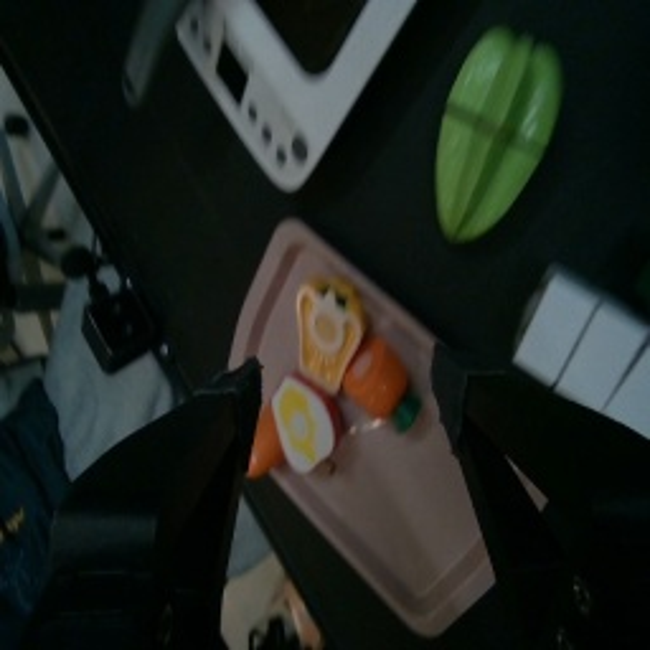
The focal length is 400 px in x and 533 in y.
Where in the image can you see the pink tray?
(445, 547)

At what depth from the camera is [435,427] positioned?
28.2 cm
